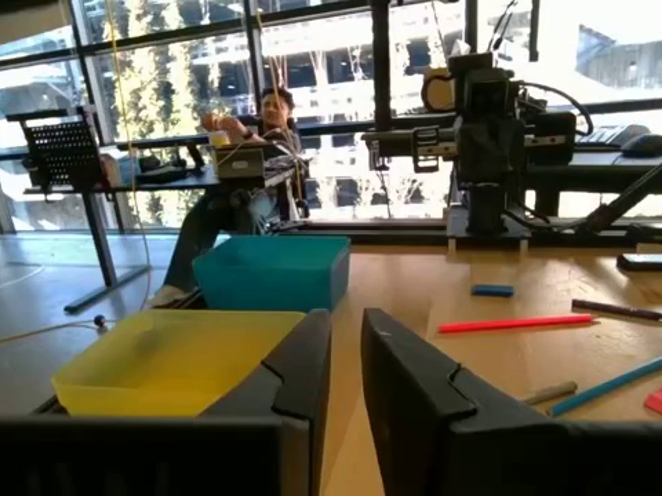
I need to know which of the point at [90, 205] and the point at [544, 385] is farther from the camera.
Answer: That's the point at [90, 205].
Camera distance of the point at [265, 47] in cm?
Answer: 342 centimeters or so.
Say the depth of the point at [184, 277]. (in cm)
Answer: 277 centimeters or so.
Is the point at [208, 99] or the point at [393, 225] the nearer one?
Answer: The point at [393, 225], I think.
